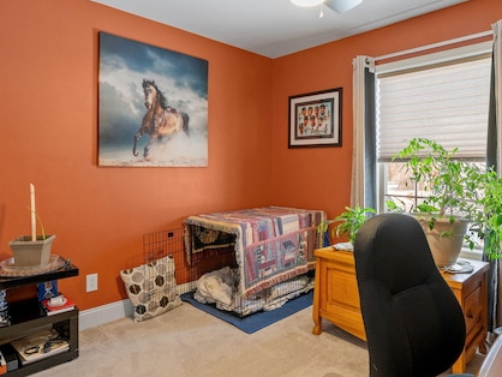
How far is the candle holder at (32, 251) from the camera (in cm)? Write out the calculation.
Opposite edges: (8, 245), (52, 245)
Actual size ≈ 26.0 cm
Size in pixels = 52 − 8 = 44 px
Focal length ≈ 370 px
Depth = focal length × actual size / size in pixels = 370 × 26.0 / 44 = 218.6 cm
